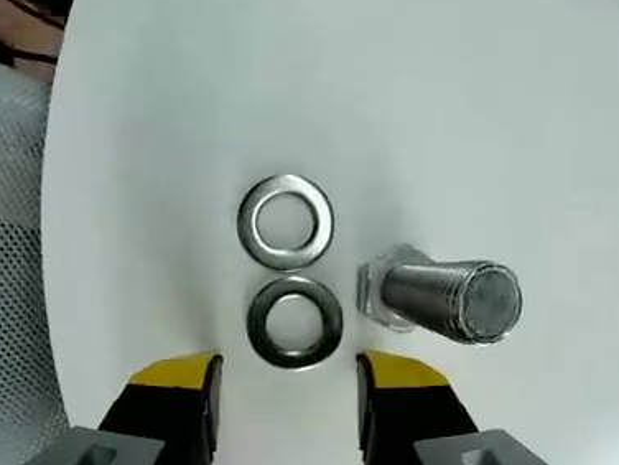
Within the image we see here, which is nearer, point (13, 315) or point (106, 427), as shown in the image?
point (106, 427)

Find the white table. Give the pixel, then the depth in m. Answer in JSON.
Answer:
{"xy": [512, 86], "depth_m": 0.149}

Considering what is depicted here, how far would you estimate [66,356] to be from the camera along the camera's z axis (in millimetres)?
122

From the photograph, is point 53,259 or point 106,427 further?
point 53,259

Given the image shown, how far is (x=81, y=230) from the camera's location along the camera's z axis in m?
0.128

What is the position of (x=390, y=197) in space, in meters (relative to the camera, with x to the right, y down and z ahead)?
(0.033, -0.014, 0.138)

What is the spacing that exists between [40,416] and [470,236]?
9.45 inches

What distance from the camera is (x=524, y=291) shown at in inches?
5.48

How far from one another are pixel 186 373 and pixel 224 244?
0.055 metres

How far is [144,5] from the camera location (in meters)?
0.140

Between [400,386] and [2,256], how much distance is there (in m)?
0.186

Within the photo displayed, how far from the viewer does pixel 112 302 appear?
0.126m

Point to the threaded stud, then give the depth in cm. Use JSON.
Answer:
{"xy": [446, 297], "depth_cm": 7.4}

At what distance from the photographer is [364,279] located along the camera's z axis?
0.131m

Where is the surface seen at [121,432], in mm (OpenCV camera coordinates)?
(-42, 48, 62)

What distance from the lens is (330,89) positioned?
141mm

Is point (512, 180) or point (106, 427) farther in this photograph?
point (512, 180)

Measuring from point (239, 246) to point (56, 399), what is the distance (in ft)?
0.497

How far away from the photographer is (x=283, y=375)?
0.423ft
